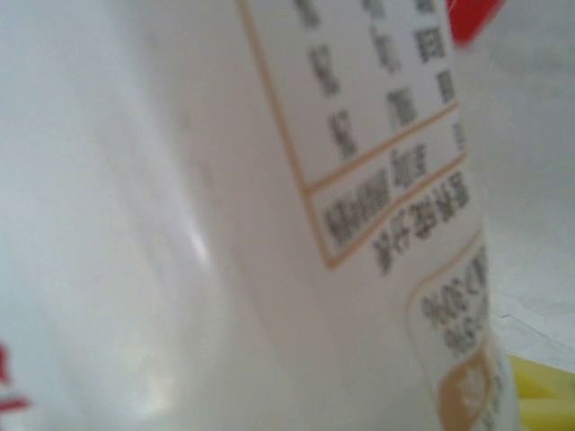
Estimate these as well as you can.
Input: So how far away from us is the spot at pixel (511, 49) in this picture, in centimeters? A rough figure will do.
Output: Depth: 16 centimeters.
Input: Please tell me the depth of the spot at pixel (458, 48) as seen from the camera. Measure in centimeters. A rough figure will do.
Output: Somewhere near 16 centimeters.
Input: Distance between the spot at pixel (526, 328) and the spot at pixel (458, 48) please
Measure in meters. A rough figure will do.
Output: My estimate is 0.14 meters.
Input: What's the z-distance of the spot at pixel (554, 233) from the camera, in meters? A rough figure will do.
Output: 0.16 meters, roughly.
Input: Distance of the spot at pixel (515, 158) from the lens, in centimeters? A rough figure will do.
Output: Close to 16 centimeters.
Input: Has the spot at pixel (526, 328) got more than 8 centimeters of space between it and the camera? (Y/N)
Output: Y.
